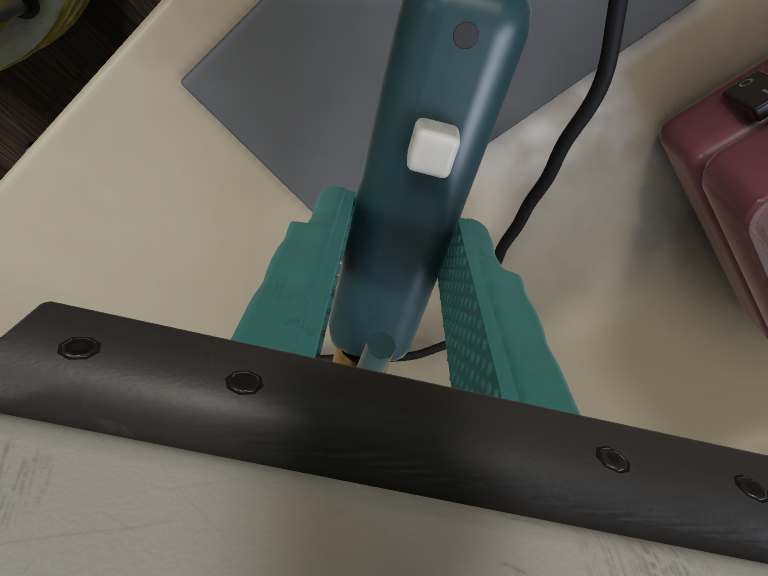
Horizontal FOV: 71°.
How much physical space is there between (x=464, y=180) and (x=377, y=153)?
1.04 inches

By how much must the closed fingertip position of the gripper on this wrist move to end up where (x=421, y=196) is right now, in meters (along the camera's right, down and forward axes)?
(0.006, -0.009, -0.028)

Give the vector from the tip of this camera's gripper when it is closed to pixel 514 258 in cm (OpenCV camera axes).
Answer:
(6.8, 0.2, 11.6)

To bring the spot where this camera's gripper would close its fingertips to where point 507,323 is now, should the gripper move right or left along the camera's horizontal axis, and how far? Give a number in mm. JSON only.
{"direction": "right", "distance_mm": 23}

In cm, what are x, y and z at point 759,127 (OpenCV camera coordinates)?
(14.7, -6.3, 20.9)

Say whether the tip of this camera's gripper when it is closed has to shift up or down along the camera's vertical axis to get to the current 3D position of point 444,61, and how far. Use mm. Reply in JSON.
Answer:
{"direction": "up", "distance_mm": 38}

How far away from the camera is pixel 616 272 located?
12.12 inches

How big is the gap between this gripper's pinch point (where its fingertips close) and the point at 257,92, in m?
0.10

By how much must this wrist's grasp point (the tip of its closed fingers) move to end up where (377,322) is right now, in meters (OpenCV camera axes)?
(-0.007, 0.030, 0.003)

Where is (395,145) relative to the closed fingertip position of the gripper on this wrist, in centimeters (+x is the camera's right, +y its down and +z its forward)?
(-0.2, -2.1, -3.7)

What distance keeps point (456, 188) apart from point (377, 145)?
0.085 ft

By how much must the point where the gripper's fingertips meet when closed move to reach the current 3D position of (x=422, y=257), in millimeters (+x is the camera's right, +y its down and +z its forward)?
(7, 8, -15)

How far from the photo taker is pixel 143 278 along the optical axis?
12.02 inches

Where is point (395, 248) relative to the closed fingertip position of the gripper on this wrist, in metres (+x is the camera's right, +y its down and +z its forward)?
(-0.001, 0.006, -0.017)

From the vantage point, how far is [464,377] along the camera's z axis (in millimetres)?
126

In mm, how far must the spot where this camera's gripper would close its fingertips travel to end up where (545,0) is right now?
118

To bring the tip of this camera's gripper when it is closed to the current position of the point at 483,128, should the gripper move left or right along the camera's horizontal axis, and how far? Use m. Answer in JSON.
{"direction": "right", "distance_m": 0.022}

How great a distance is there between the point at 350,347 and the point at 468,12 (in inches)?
4.60

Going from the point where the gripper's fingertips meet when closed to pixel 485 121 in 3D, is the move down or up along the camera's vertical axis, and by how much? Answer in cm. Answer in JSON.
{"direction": "up", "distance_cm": 2.7}

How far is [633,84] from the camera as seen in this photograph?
0.24m
